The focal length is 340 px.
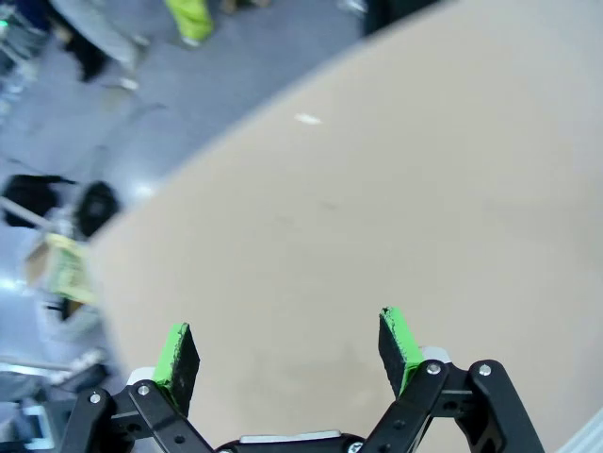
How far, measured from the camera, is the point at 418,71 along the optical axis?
19.02 inches

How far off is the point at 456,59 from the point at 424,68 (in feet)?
0.19

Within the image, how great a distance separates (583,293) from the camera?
318 millimetres

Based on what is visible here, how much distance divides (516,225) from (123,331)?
0.59m

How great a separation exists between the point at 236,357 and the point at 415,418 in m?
0.38

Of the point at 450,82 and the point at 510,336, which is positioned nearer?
the point at 510,336

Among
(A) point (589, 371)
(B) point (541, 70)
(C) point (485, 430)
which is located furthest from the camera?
(B) point (541, 70)

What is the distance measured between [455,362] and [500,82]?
414mm

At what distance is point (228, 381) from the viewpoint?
0.41 m

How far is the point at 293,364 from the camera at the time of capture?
0.40 m

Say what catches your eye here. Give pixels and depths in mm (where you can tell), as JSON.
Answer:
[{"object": "cardboard box", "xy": [61, 269]}, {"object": "bare tan table", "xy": [377, 188], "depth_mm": 443}]

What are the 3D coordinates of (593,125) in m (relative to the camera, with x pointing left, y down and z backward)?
(-0.428, -0.178, -0.361)

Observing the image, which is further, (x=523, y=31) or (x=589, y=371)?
(x=523, y=31)

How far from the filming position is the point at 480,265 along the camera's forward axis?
37.2 cm

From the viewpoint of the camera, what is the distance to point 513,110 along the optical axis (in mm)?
408

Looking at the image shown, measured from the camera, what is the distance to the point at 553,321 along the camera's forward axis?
12.72 inches

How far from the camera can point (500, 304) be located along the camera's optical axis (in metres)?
0.35

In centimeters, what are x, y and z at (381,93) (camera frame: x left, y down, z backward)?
(-11.4, -23.5, -48.9)
